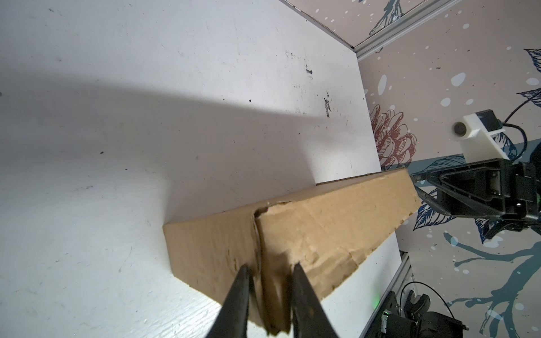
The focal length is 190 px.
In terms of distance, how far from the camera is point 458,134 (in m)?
0.292

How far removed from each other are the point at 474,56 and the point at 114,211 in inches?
33.73

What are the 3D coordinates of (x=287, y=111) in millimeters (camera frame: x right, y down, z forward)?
(36, -98, 374)

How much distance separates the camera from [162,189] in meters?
0.207

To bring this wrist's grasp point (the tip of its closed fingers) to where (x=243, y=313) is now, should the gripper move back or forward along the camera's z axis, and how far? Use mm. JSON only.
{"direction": "back", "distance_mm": 26}

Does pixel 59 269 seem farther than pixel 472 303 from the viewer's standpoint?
No

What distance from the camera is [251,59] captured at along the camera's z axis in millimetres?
332

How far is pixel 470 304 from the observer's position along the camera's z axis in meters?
0.585

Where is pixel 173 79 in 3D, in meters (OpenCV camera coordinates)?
(-0.119, -0.098, 0.236)

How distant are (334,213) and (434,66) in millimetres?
729

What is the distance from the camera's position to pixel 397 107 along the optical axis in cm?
67.5

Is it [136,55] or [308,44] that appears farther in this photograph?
[308,44]

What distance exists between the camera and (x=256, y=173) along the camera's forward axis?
0.975 ft

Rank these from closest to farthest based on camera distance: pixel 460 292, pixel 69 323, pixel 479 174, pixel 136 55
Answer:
pixel 69 323 < pixel 136 55 < pixel 479 174 < pixel 460 292

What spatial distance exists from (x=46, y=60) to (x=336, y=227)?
0.894ft

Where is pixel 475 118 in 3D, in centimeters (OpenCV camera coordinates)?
(29.6, -6.2, 27.3)

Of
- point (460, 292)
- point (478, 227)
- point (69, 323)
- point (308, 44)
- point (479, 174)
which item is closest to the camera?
point (69, 323)

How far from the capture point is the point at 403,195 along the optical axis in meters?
0.238

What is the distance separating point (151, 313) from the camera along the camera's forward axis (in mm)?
183

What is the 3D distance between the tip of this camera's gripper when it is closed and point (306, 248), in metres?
0.026

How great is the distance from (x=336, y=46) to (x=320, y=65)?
15.2 centimetres

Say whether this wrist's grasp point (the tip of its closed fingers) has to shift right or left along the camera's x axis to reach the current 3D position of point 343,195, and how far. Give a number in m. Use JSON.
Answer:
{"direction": "right", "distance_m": 0.057}

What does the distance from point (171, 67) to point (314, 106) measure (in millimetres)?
306

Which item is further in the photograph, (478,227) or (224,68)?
(478,227)

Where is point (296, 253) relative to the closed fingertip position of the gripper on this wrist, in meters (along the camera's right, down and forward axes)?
(0.015, -0.007, 0.006)

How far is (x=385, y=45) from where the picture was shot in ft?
2.244

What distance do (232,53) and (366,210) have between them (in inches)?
11.27
